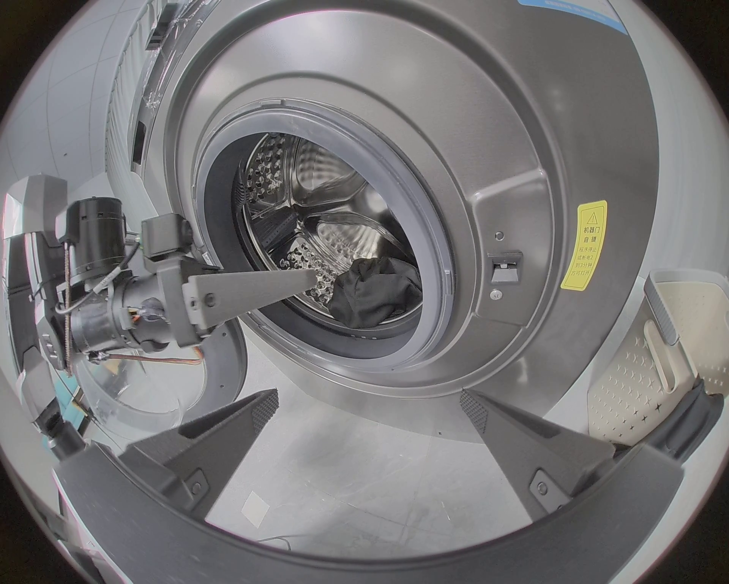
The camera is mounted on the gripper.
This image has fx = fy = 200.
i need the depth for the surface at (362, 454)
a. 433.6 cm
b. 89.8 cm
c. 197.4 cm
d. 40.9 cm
d.

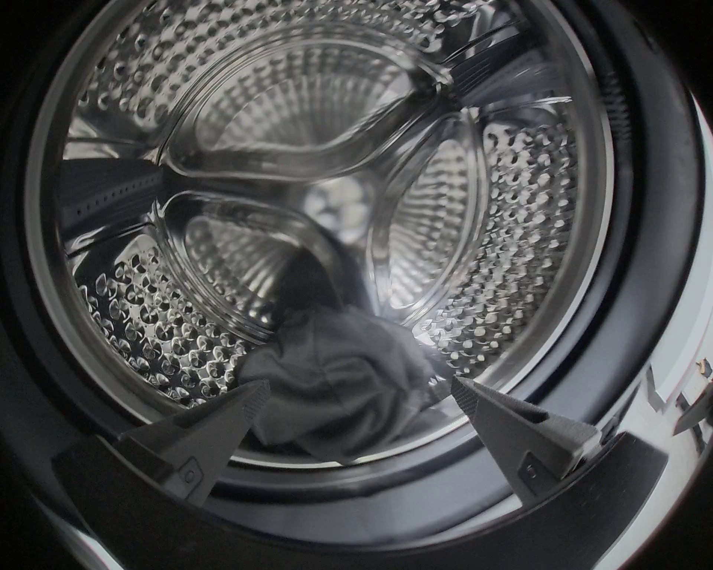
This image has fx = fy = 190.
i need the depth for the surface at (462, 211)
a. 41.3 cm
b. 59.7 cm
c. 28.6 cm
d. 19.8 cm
c.

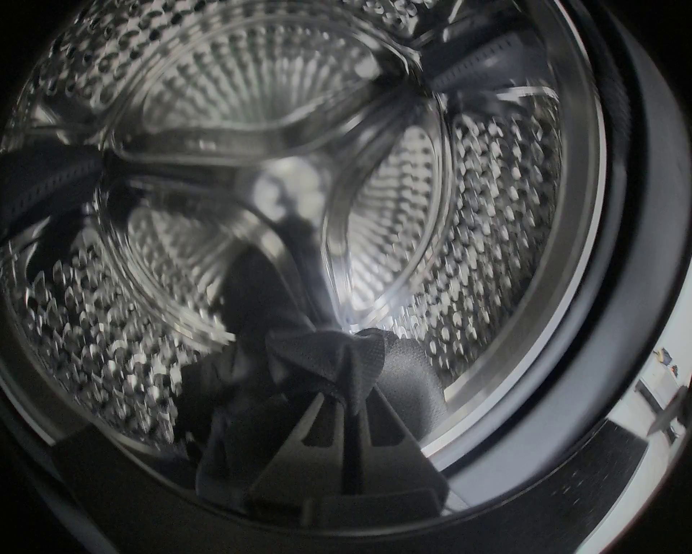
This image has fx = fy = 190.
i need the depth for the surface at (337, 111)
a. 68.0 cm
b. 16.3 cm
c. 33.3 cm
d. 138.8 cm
b.

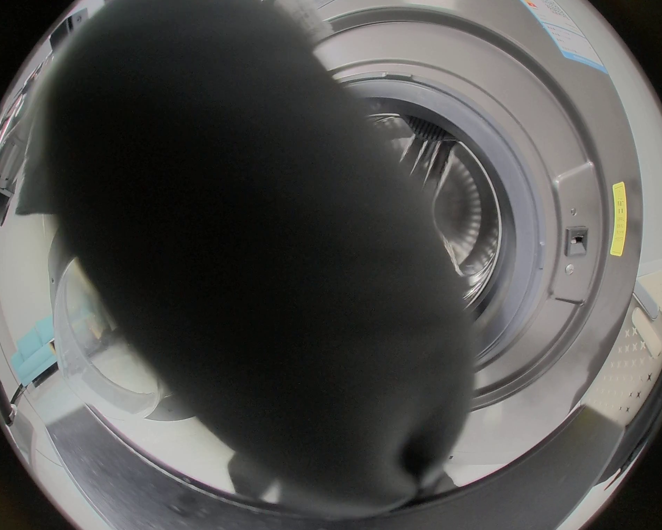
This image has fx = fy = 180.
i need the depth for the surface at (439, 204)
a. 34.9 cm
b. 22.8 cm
a.

